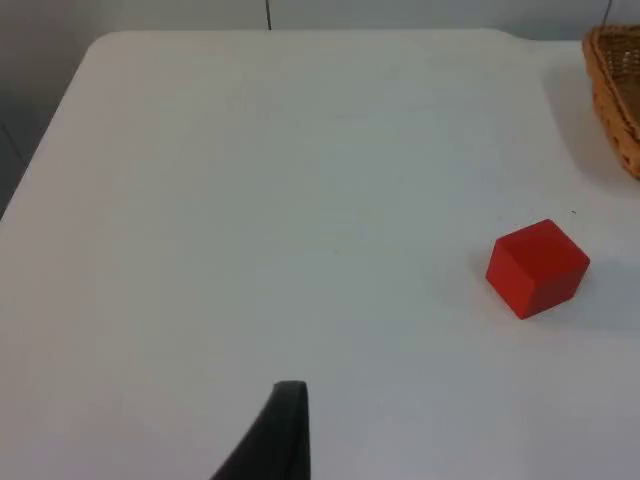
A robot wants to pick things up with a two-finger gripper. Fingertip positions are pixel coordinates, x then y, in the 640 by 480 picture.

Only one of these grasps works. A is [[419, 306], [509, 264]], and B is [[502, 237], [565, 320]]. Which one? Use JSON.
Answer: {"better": "B", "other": "finger_hits_object"}

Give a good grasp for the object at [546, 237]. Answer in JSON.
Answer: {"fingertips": [[486, 248], [539, 323]]}

